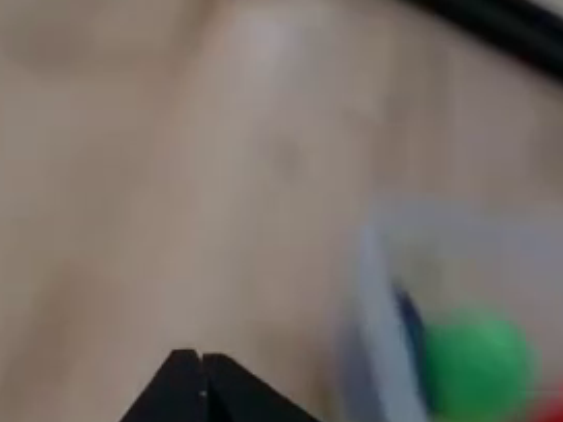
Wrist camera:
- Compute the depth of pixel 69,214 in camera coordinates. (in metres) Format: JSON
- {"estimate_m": 0.297}
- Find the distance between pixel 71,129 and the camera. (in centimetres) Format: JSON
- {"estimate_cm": 32.9}
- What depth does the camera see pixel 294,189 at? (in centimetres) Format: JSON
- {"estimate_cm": 38.3}
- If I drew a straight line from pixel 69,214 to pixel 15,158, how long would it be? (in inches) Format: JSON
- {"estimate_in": 1.5}
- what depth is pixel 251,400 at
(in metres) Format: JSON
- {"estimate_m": 0.085}
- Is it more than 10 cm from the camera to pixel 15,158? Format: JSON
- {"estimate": true}
